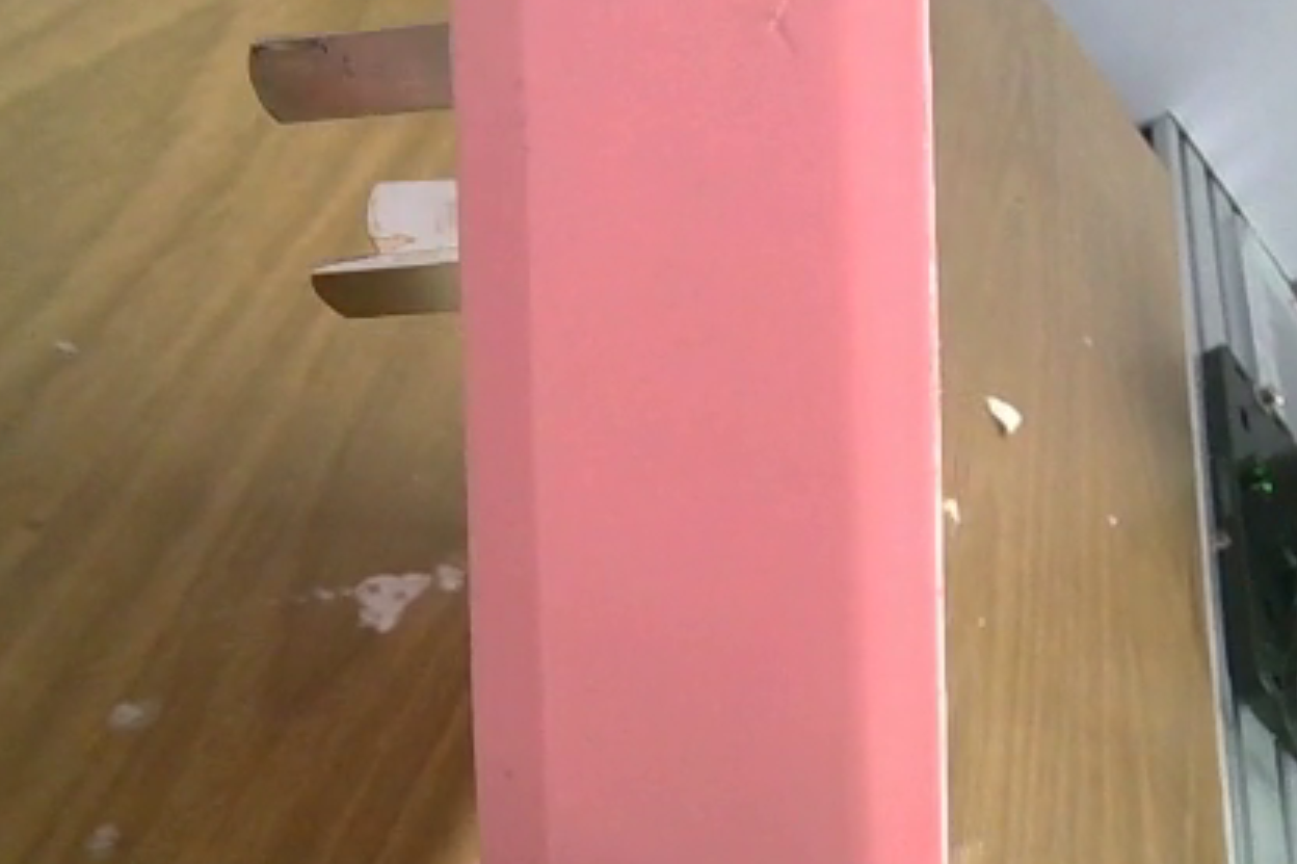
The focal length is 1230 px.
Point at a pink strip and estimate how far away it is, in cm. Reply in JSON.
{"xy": [690, 48], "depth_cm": 8.0}
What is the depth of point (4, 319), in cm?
15.3
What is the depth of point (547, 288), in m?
0.081
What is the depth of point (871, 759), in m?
0.081
